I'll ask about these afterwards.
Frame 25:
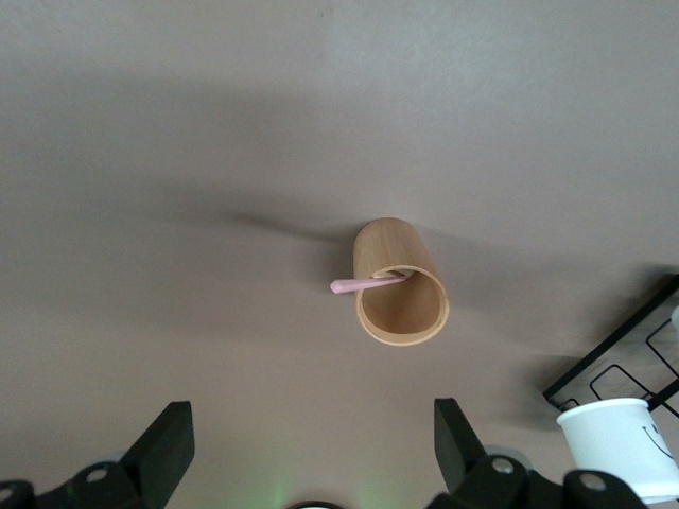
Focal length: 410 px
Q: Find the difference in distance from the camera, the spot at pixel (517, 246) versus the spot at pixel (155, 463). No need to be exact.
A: 0.34 m.
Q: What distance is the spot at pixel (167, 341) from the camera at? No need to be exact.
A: 0.52 m.
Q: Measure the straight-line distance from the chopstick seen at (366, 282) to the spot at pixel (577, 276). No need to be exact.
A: 0.28 m.
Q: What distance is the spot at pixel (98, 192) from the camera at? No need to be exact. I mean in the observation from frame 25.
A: 0.44 m.
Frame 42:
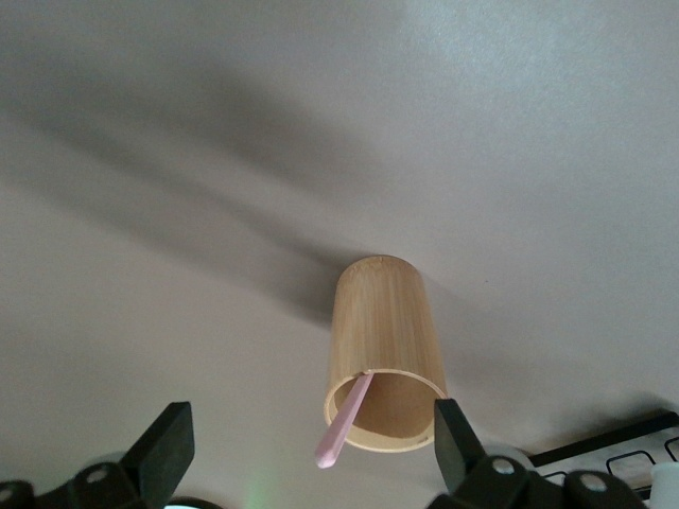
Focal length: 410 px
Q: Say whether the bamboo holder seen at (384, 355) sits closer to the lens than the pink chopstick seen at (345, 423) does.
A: No.
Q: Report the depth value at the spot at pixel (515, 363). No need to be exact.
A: 0.40 m.
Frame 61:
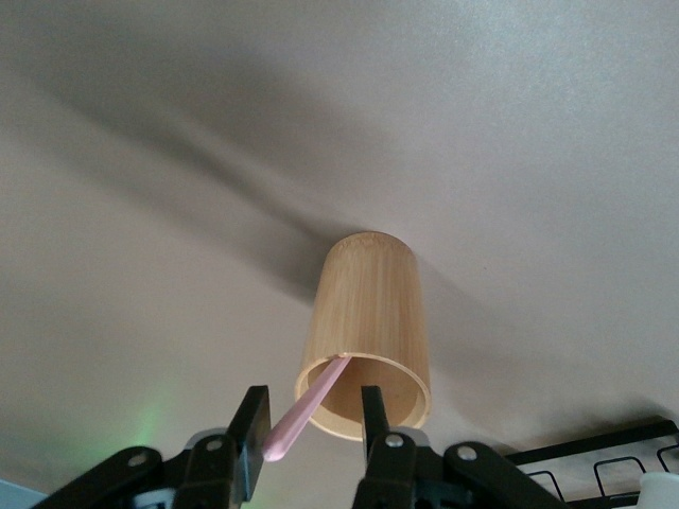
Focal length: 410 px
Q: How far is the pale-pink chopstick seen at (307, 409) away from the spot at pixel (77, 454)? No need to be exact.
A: 0.59 m.
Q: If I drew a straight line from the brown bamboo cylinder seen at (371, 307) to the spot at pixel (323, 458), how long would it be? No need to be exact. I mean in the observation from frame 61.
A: 0.35 m.
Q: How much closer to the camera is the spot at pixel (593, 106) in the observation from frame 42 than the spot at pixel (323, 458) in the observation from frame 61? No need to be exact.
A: 0.24 m.
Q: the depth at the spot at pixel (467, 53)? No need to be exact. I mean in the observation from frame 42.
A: 0.26 m.
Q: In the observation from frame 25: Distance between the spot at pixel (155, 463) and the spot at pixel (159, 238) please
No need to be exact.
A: 0.38 m.
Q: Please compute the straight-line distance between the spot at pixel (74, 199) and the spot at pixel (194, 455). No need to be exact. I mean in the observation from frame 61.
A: 0.29 m.
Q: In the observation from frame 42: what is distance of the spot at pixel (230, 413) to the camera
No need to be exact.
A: 0.46 m.
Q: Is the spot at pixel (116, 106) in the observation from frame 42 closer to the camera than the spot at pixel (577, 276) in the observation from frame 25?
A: Yes.
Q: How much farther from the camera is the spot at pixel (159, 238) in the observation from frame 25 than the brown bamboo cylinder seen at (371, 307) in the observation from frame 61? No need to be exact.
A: 0.22 m.
